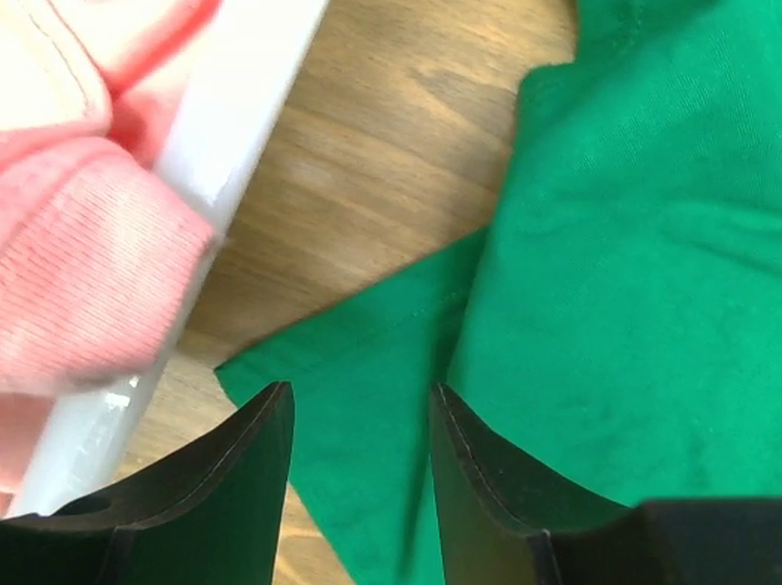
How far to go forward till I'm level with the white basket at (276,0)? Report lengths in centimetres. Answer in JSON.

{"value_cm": 1}

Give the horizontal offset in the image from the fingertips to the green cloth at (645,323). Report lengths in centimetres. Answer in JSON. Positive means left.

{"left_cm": -10}

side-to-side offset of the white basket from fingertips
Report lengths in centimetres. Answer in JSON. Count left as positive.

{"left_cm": 1}

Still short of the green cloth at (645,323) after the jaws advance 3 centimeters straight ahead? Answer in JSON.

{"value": true}

